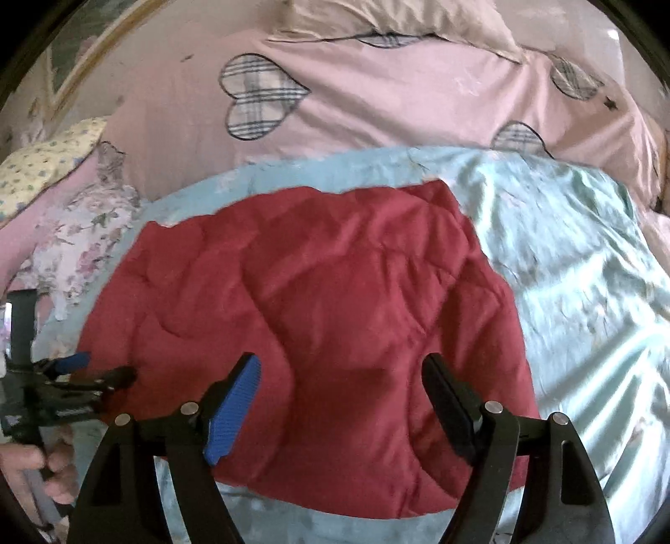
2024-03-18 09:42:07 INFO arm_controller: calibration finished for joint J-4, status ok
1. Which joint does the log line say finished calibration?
J-4
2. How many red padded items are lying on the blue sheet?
Just one
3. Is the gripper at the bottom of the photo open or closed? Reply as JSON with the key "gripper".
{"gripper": "open"}
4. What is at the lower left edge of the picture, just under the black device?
A person's hand
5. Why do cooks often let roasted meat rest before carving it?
Resting helps the meat hold on to its juices when it is cut.
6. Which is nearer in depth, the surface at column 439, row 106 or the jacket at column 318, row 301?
the jacket at column 318, row 301
